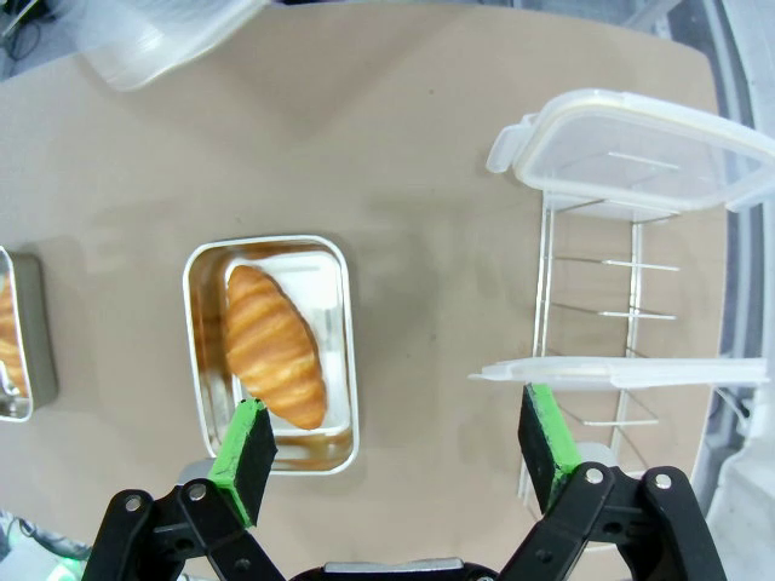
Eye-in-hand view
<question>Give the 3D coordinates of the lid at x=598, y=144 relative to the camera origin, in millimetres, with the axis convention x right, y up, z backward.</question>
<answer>[133, 97, -244]</answer>
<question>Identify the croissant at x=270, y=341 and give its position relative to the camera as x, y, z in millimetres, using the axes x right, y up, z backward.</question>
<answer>[-89, -33, -327]</answer>
